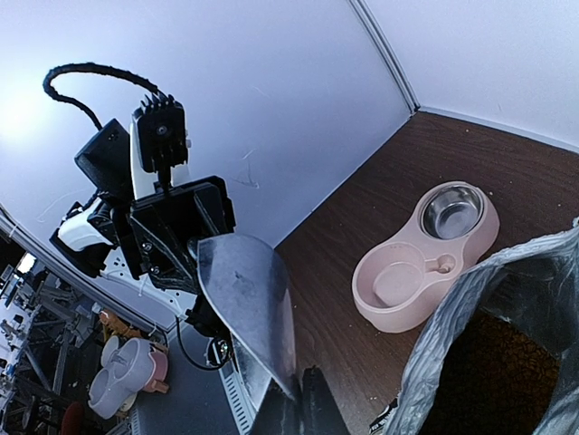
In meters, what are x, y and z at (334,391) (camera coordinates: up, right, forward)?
(-0.288, 0.066, 0.446)

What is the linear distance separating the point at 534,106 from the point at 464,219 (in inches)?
11.73

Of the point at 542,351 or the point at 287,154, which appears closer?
the point at 542,351

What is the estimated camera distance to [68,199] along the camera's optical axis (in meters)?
0.587

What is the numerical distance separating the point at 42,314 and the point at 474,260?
4493 mm

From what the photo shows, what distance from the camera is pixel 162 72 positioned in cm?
58.0

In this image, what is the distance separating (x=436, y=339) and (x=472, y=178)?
0.519m

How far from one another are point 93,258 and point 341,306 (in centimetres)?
47.1

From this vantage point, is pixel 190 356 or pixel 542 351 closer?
pixel 542 351

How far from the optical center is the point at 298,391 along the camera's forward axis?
7.6cm

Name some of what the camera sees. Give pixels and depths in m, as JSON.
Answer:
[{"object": "pet food", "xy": [493, 367], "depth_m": 0.231}]

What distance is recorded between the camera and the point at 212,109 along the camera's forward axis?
2.156 feet

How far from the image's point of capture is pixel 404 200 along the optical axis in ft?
2.059

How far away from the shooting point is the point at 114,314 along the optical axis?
74.7 centimetres

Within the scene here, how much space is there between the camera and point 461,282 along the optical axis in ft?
0.466

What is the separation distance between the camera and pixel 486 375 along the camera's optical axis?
9.09 inches

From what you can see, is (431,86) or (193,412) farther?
(431,86)

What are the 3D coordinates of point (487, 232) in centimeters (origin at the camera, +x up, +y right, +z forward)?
(-2.8, 31.3, 43.0)
